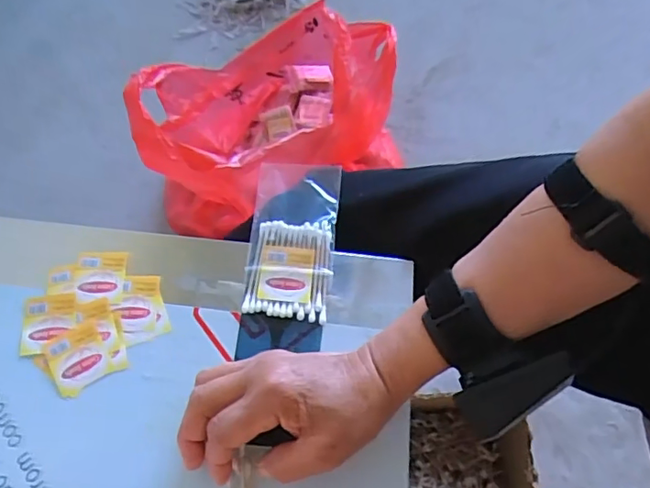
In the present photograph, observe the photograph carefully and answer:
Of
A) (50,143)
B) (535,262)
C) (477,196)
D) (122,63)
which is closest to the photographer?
(535,262)

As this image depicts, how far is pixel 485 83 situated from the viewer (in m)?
1.117

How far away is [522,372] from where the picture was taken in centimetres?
32.5

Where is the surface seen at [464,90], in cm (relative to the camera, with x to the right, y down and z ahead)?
(27.9, -30.8, 110.2)

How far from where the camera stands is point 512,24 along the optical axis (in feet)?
4.030

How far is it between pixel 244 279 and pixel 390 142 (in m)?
0.572

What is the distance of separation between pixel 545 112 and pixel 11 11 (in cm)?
117.9

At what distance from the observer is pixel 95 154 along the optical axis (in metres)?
1.023

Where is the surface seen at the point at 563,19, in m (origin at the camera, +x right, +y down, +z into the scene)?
(0.519, -0.489, 1.211)

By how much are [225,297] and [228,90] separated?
569mm

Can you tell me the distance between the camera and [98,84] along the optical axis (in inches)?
44.51

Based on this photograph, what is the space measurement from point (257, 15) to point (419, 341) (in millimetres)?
1024

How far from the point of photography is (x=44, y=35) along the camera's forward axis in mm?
1185

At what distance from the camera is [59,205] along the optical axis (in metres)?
0.968

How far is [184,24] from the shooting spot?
1.152 meters

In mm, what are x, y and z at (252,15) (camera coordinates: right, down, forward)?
(-157, -495, 1162)

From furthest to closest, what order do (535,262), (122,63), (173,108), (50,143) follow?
(122,63) > (50,143) > (173,108) > (535,262)

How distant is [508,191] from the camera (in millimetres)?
405

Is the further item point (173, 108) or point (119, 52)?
point (119, 52)

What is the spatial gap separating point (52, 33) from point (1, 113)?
0.242 metres

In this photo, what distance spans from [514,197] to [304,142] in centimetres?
43.7

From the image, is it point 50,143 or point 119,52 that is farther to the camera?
point 119,52

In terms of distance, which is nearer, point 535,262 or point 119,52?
point 535,262
